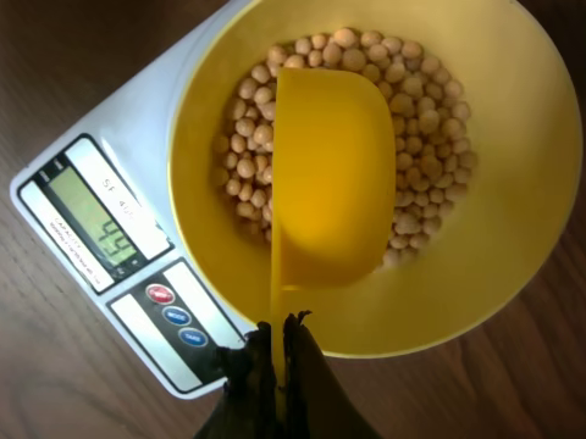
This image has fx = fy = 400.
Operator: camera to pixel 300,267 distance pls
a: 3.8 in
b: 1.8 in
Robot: a: 3.8 in
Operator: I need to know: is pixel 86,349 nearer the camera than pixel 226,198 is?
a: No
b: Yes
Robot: a: No
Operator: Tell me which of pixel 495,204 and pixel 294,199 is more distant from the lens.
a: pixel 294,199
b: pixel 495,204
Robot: b: pixel 495,204
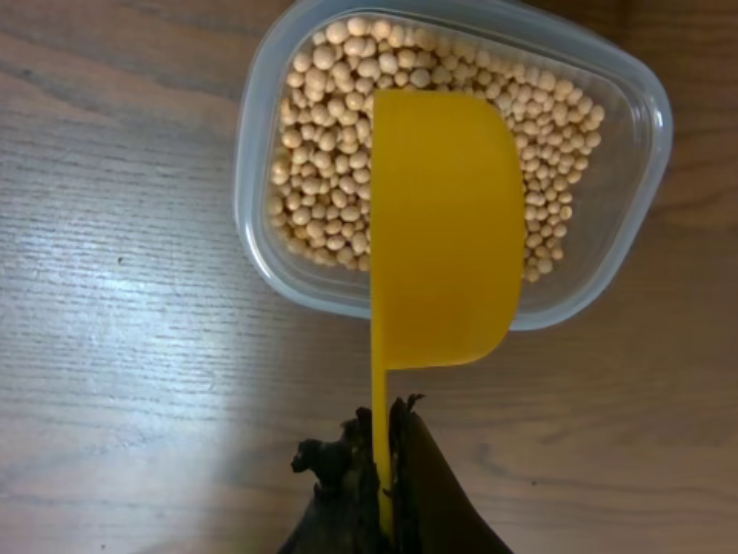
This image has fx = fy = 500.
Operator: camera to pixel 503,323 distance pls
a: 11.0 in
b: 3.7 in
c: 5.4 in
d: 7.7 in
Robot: b: 3.7 in
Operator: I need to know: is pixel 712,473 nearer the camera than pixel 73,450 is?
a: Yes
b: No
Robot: b: No
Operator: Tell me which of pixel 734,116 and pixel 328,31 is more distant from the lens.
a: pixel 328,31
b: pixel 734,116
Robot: b: pixel 734,116
